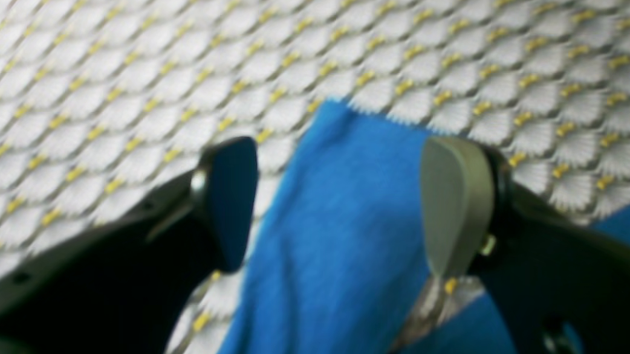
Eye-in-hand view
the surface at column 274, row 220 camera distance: 0.190 m.
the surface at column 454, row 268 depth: 0.084 m.
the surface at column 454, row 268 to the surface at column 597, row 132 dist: 0.180 m.
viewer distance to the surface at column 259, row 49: 0.224 m.
